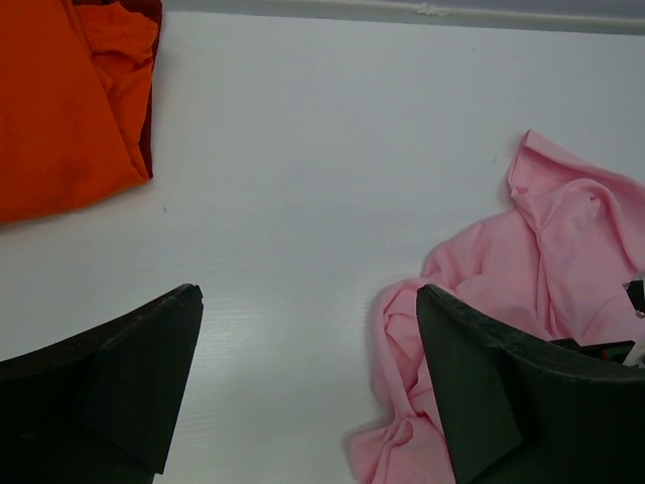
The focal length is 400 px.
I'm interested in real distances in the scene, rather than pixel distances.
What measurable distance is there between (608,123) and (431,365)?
0.52 metres

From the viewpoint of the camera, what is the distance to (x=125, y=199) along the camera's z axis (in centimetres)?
38.0

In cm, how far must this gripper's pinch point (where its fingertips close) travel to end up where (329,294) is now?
23.6

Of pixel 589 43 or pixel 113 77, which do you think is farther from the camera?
pixel 589 43

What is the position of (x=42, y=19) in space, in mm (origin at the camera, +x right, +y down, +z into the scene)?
(-241, -195, 334)

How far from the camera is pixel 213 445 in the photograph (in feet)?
1.09

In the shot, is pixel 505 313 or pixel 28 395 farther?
pixel 505 313

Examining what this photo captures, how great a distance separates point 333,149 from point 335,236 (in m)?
0.10

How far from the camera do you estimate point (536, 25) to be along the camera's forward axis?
20.85 inches

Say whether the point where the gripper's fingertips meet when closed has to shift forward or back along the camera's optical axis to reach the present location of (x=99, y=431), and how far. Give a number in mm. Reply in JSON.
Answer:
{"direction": "back", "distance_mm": 67}

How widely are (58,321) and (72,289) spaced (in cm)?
2.8

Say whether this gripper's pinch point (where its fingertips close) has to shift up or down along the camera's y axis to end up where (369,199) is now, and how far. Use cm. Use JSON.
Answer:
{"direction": "up", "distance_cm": 6.8}

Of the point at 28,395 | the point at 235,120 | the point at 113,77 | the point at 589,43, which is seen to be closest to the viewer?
the point at 28,395

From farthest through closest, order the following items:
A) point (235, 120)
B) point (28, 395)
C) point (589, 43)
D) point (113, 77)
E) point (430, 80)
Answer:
1. point (589, 43)
2. point (430, 80)
3. point (235, 120)
4. point (113, 77)
5. point (28, 395)

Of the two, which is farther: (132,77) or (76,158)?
(132,77)

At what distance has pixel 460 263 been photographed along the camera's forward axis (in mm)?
411

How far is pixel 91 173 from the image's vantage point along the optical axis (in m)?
0.35

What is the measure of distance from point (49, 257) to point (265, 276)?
0.641 ft

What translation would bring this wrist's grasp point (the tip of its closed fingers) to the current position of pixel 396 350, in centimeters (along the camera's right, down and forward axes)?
(7.1, 7.7, 20.9)

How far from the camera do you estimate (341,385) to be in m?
0.36

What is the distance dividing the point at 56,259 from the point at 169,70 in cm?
22.8

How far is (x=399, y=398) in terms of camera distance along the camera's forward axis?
342 mm

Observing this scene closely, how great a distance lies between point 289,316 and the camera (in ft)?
1.22

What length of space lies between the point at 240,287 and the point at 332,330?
3.76 inches

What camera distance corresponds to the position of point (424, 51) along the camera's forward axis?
0.48 meters

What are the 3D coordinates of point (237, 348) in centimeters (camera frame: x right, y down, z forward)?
(-8.0, 9.1, 35.8)

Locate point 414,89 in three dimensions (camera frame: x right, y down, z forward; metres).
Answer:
(0.106, -0.187, 0.464)
